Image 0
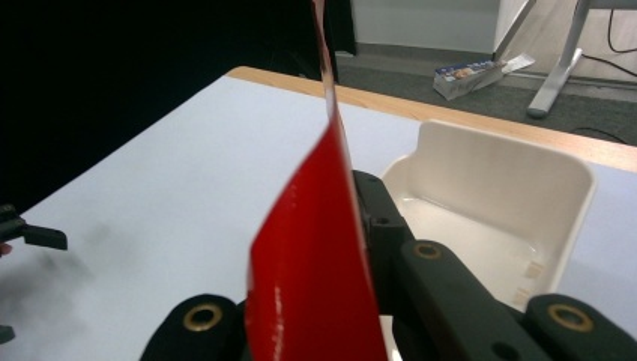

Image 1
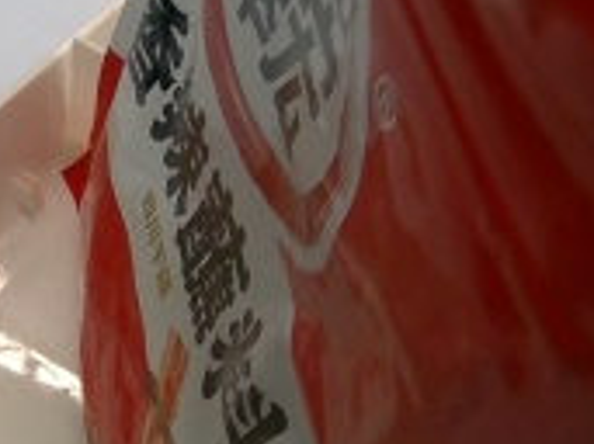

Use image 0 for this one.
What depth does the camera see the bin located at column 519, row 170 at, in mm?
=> About 241 mm.
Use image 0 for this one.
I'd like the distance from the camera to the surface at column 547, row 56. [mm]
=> About 1463 mm.
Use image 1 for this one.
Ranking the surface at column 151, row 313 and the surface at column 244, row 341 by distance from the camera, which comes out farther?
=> The surface at column 151, row 313.
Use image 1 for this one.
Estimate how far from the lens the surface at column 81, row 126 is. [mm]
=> About 250 mm.
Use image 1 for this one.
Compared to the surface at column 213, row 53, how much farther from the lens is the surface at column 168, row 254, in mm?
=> About 26 mm.
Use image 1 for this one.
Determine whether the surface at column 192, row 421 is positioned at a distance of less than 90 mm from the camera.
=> Nope.
